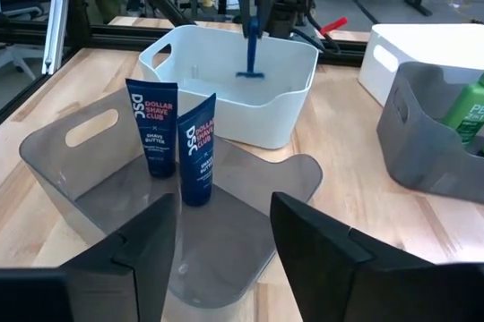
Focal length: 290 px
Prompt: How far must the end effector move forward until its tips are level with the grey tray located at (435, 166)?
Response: About 15.7 cm.

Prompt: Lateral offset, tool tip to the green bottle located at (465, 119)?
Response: 26.8 cm to the right.

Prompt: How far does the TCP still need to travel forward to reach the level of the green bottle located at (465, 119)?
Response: About 20.5 cm.

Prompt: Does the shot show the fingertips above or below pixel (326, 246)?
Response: Above.

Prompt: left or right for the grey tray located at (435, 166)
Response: Right.

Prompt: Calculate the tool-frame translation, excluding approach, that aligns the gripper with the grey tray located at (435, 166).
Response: 20.9 cm to the right; 4.7 cm down.

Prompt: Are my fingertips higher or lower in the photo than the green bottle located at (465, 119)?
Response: Lower.

